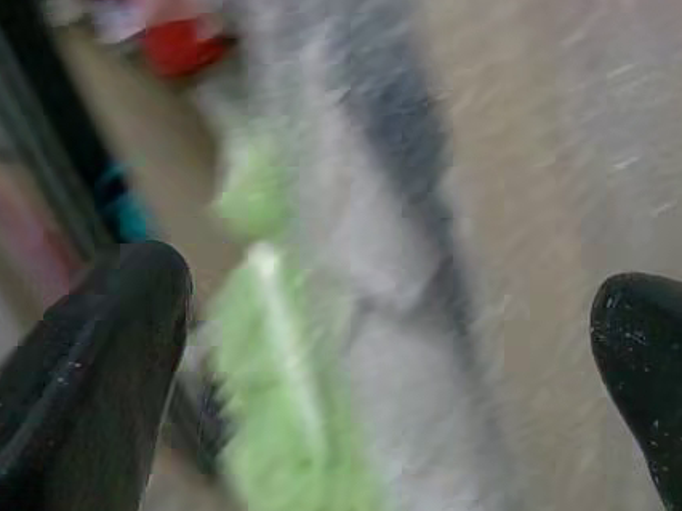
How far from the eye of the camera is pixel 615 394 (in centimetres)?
9.9

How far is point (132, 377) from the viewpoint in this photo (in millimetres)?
77

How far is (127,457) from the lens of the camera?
0.255ft

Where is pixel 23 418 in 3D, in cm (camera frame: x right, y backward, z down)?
(-2.9, -6.1, 1.5)

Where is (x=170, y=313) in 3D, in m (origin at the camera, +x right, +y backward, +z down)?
(-0.024, -0.094, 0.008)

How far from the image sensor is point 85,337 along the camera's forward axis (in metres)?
0.070

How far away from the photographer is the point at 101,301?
0.076m

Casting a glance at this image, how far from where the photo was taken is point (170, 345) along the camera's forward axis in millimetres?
95

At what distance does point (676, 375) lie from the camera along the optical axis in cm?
8.1

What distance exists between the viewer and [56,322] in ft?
0.241

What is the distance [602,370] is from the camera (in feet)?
0.337

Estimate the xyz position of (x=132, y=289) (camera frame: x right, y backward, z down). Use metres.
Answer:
(-0.026, -0.081, 0.004)
